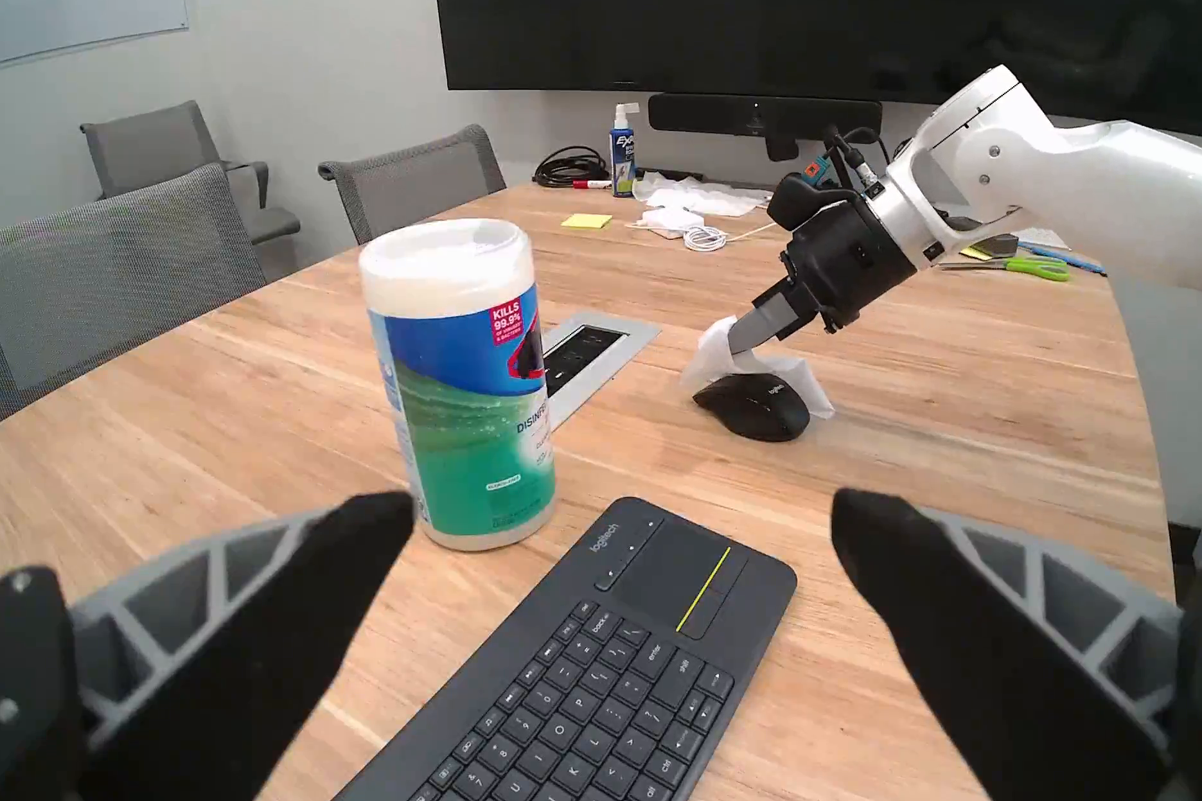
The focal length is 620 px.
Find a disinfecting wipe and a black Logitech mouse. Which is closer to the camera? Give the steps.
Disinfecting wipe: pixel (452, 283), depth ≈ 34.6 cm
Black Logitech mouse: pixel (760, 407), depth ≈ 53.3 cm
Comparison: 34.6 < 53.3
Closer to the camera: disinfecting wipe
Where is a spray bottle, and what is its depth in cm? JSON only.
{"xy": [617, 133], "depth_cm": 127.1}
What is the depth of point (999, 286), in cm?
83.7
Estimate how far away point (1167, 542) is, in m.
0.401
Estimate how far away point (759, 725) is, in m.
0.316
